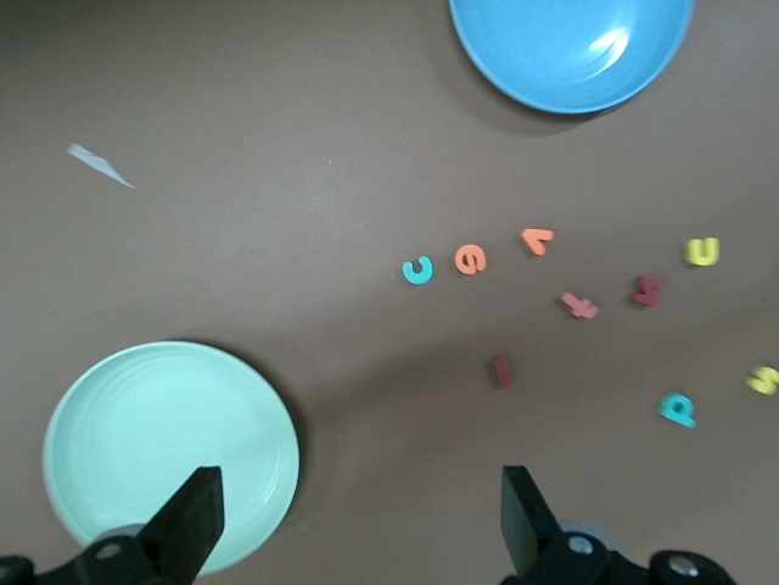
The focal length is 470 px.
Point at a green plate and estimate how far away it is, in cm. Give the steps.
Location: (163, 408)
Endpoints: (50, 422), (296, 480)
Span in the image = sqrt((296 - 50)^2 + (480 - 422)^2) = 253 px
Physical span ≈ 19.8 cm
Depth = focal length * physical span / span in the image = 470 * 19.8 / 253 = 36.8 cm
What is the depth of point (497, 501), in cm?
42.9
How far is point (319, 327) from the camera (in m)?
0.40
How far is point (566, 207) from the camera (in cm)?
40.8
